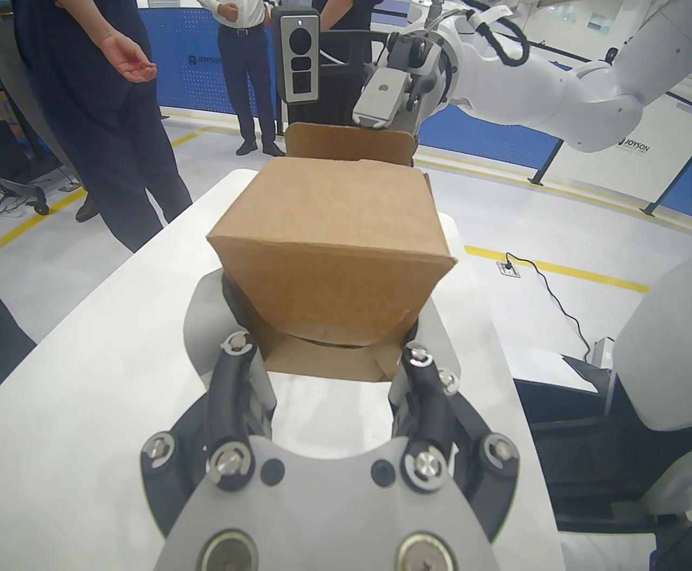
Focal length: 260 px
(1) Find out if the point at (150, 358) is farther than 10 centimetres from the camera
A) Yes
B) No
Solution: A
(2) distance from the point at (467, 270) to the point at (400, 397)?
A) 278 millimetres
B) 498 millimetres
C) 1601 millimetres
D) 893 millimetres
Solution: B
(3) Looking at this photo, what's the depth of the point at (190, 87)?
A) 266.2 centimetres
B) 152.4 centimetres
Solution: A
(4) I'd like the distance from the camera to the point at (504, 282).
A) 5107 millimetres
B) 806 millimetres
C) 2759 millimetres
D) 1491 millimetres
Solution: D
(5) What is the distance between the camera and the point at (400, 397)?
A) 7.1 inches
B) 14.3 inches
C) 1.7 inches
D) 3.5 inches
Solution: D
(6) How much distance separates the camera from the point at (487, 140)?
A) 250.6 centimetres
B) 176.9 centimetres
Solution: A
